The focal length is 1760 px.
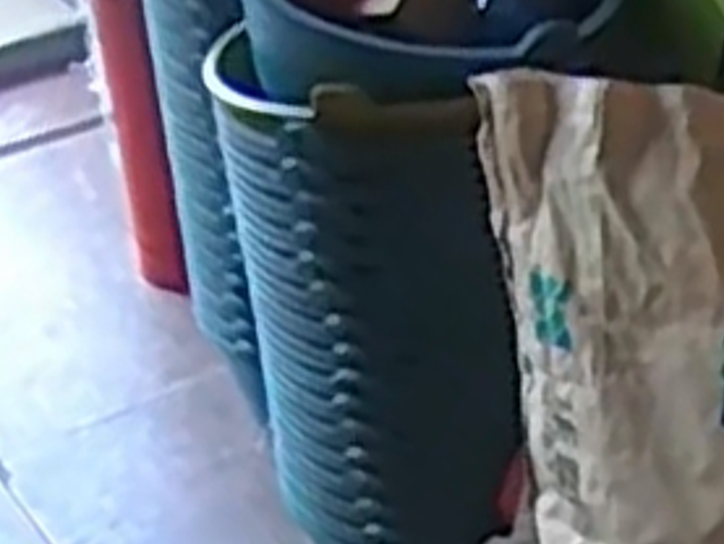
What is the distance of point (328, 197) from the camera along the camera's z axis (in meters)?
1.25

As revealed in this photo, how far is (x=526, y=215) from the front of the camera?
1.03 metres

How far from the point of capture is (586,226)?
3.195 feet

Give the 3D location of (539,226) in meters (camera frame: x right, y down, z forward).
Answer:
(0.102, -0.027, 1.015)

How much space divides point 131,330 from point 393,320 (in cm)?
71.4

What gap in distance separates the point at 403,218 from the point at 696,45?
0.894 feet

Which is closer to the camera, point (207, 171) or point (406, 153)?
point (406, 153)

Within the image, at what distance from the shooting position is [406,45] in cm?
127.6

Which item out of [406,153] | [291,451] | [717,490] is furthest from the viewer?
[291,451]

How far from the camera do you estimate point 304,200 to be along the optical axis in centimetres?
127.3

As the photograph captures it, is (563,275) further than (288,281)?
No

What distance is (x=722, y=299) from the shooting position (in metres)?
0.93

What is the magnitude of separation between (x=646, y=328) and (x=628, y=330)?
1.1 cm

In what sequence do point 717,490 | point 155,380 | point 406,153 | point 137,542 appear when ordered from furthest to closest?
point 155,380
point 137,542
point 406,153
point 717,490

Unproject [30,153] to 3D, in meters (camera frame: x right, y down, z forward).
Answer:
(-0.429, -0.154, 2.375)

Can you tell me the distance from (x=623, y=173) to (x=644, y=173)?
0.01 m

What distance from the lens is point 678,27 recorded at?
1.38 meters

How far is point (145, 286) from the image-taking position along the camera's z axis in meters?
2.02

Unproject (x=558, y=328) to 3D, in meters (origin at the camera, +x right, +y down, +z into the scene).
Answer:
(0.111, 0.032, 0.997)

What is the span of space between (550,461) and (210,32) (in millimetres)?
649

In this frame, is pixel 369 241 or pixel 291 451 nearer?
pixel 369 241

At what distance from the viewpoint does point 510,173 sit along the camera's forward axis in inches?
40.71

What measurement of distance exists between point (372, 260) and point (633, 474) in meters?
0.38
